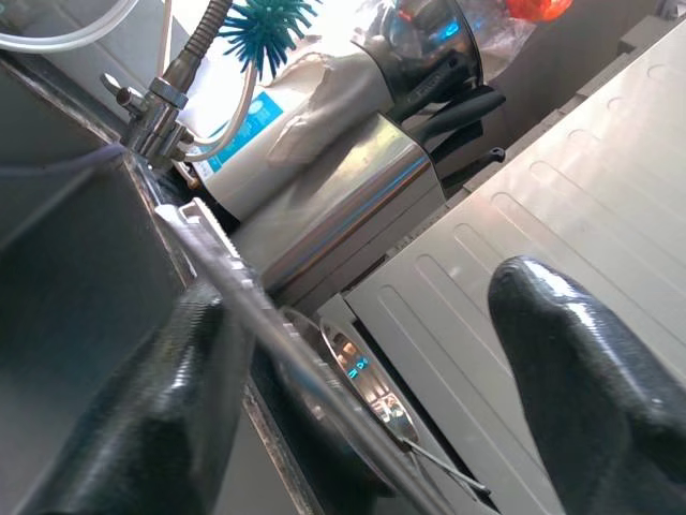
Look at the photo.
far object the surface at (245, 181) vs the surface at (632, 189) - The surface at (632, 189)
the surface at (446, 229) to the surface at (218, 468) straight line - 665 mm
depth margin the surface at (286, 237) over the surface at (218, 468) - 356 mm
the surface at (518, 462) z distance from camera - 564 mm
distance the surface at (245, 181) to the surface at (286, 237) - 80 mm
